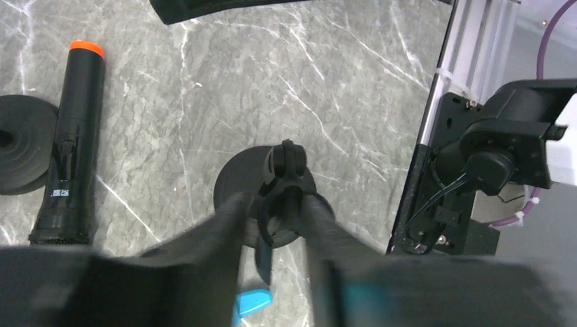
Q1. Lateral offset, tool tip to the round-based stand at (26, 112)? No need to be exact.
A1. Left: 28 cm

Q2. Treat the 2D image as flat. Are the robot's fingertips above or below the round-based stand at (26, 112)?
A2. Below

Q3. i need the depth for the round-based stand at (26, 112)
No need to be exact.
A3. About 31 cm

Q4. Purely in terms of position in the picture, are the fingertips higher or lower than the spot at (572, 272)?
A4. Higher

